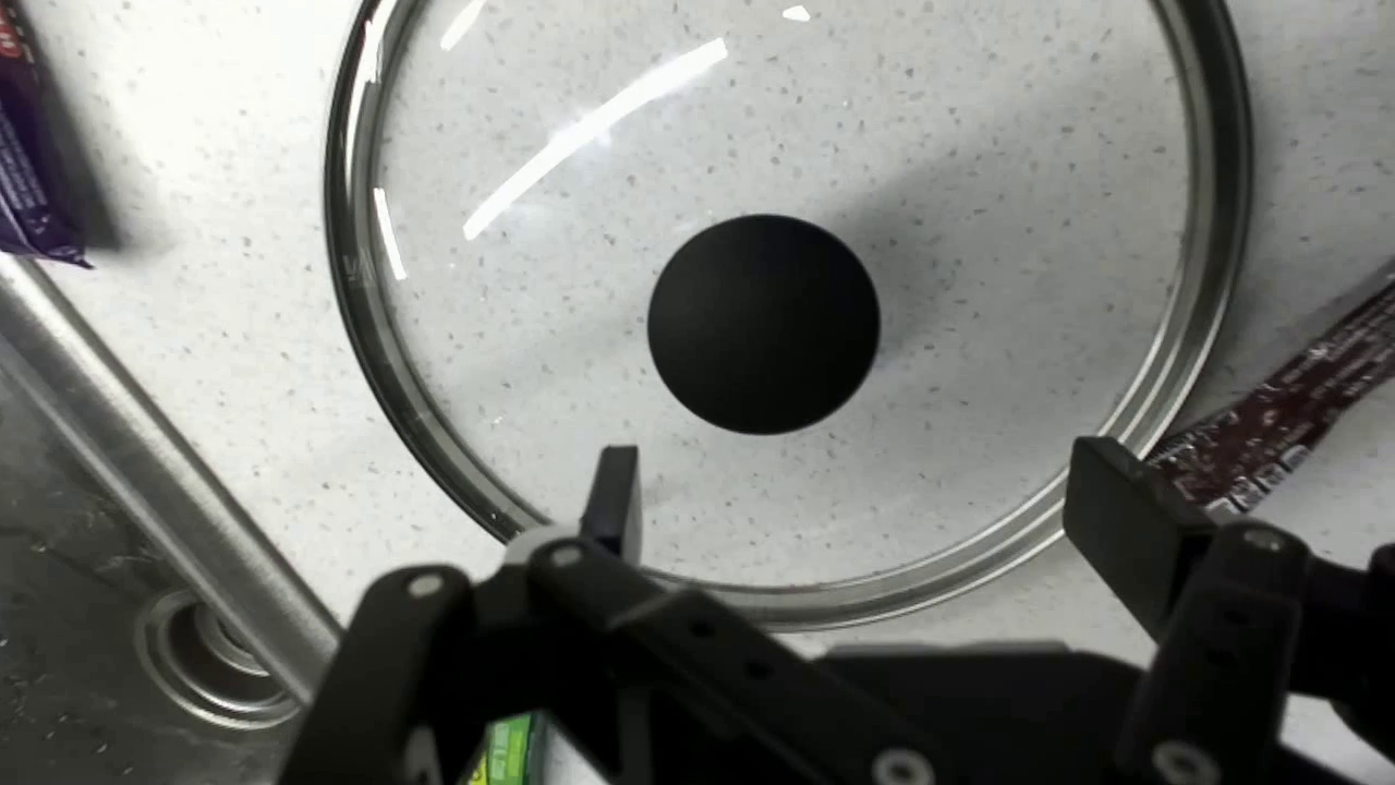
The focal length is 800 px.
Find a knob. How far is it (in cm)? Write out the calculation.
Position in the image: (763, 323)
Edge pixels: (647, 325), (880, 325)
Apparent size = 880 - 647 = 233 px
Real size ≈ 5.7 cm
Depth = focal length · real size / apparent size = 800 · 5.7 / 233 = 19.6 cm
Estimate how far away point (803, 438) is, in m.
0.28
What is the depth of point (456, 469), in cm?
29.0
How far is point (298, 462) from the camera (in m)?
0.30
